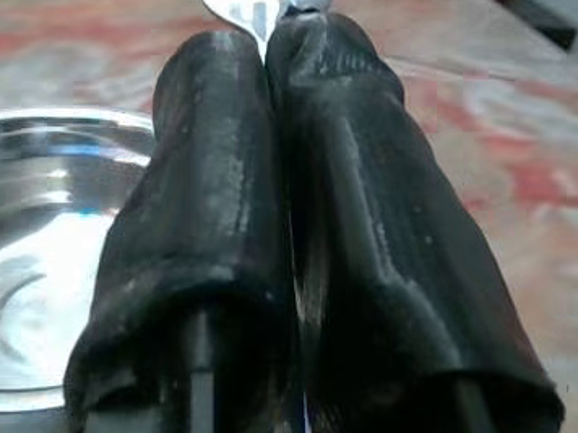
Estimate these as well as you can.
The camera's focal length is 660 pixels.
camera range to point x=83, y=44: 43.8cm.
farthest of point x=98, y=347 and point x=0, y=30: Point x=0, y=30.
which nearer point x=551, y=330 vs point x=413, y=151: Point x=413, y=151.
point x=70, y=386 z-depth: 7.2cm.
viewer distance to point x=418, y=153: 7.2cm.
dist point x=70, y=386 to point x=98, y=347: 0.7cm.
